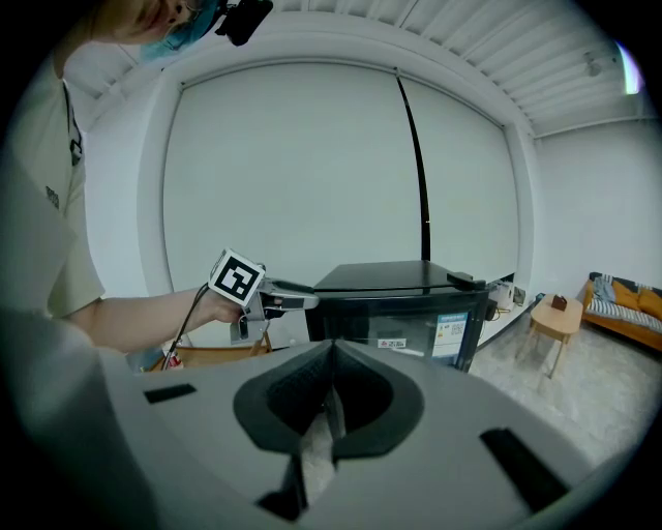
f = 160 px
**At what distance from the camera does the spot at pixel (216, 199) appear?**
759 millimetres

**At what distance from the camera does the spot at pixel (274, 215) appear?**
841 millimetres

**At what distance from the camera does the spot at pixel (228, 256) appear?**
208 millimetres

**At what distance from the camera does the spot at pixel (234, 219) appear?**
800 millimetres

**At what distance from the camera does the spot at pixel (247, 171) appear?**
767 millimetres

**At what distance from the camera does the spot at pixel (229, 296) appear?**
210 millimetres

